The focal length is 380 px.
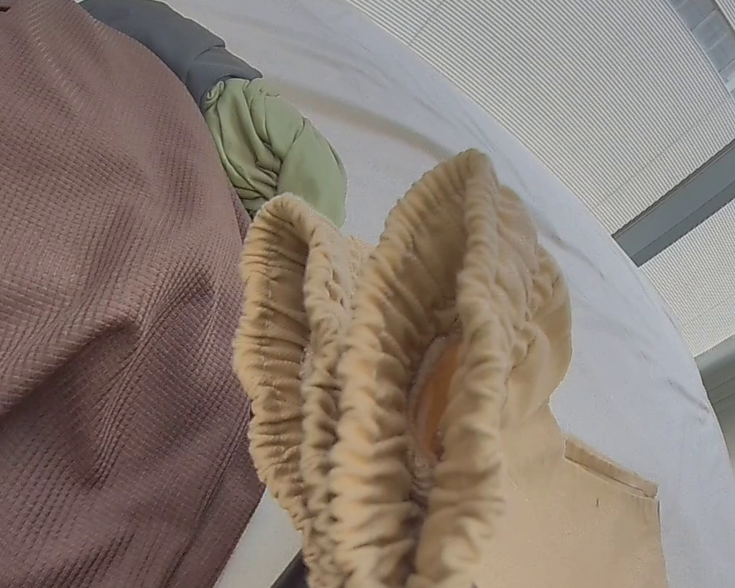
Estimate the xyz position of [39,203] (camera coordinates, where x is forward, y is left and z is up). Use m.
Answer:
(0.103, 0.111, 0.034)

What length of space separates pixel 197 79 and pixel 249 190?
0.253 feet

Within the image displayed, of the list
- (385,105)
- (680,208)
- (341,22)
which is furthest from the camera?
(680,208)

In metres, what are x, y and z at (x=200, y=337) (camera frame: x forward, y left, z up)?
(0.134, 0.063, -0.015)

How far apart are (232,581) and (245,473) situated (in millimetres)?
44

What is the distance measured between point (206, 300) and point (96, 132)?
88mm

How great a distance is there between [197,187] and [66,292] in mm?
77

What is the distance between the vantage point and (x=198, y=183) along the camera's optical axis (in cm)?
16.0

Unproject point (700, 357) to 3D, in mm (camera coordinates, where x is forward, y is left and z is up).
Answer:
(1355, -1519, -245)

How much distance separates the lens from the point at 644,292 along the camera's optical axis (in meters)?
0.997

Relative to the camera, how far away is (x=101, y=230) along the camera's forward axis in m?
0.117

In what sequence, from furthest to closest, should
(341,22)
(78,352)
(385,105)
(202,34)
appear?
(341,22), (385,105), (202,34), (78,352)

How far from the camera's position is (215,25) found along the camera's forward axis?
360 millimetres

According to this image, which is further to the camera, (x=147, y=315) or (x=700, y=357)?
(x=700, y=357)

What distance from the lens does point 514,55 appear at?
1007mm

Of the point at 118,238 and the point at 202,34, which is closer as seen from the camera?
the point at 118,238

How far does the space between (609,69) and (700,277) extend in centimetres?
88.7

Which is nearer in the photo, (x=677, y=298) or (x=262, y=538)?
(x=262, y=538)

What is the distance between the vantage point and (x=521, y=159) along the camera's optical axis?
0.844 metres

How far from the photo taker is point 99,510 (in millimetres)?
96

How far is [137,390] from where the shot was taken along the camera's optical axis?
4.39 inches

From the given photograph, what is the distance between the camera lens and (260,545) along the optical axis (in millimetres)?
129

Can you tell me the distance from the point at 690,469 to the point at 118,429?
0.780m
